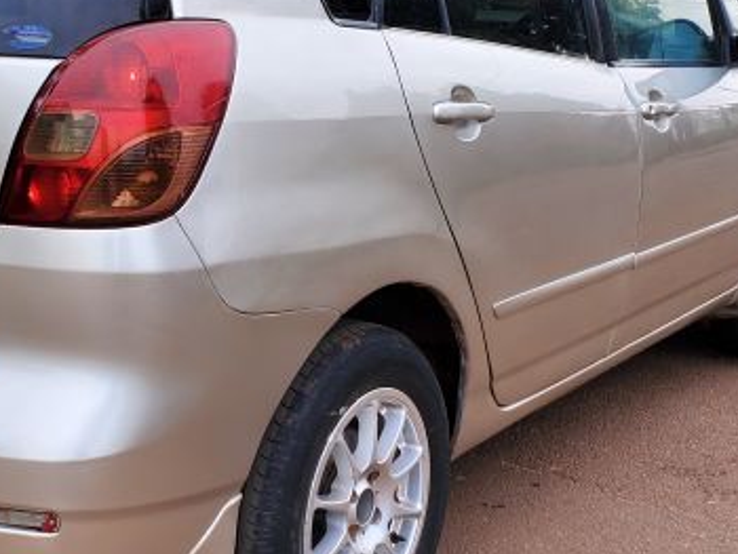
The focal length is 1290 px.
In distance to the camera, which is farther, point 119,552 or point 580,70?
point 580,70

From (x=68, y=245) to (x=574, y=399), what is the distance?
2.74 m

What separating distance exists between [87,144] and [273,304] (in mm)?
433

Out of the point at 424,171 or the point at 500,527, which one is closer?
the point at 424,171

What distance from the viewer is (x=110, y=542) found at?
208cm

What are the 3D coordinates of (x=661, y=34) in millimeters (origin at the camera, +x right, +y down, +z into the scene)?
(836, -705, 3838)

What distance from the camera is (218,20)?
216 cm

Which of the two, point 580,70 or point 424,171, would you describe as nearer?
point 424,171

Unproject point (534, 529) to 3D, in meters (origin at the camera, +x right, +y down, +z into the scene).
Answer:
(0.41, 0.64, 3.44)

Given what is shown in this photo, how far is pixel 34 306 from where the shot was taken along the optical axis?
2000 millimetres

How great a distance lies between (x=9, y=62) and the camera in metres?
2.04

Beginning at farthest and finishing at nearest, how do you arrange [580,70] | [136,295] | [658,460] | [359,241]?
[658,460], [580,70], [359,241], [136,295]

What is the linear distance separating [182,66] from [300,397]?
65 cm

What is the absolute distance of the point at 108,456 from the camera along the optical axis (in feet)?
6.62

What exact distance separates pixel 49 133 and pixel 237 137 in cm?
31

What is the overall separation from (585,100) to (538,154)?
31cm

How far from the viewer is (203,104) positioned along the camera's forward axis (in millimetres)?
2090

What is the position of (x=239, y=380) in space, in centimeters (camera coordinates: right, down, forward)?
(-22, 17, 218)

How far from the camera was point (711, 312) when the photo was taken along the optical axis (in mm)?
4426

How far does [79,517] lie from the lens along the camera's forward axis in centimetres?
203

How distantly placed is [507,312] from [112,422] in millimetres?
1191

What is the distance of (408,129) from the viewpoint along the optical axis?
254cm

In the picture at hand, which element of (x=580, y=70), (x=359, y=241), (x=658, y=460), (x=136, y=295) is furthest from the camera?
(x=658, y=460)
